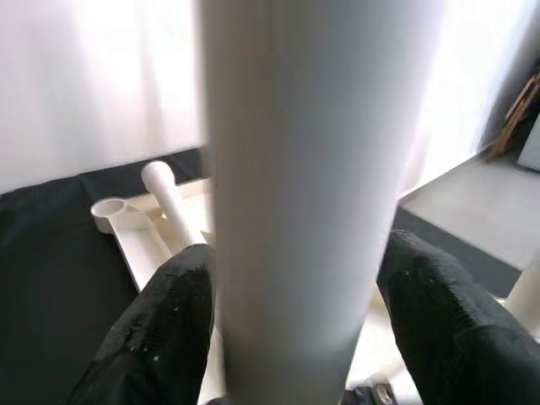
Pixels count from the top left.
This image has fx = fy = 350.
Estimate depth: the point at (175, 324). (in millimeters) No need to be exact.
Roughly 69 mm.

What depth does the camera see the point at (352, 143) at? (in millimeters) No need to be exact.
Approximately 52 mm.

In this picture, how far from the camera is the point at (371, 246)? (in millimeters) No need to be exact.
Approximately 61 mm.

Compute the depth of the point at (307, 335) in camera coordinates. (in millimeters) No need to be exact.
Roughly 68 mm.

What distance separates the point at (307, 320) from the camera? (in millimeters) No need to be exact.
It's about 66 mm away.

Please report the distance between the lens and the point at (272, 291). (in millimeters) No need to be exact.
Maybe 63 mm.

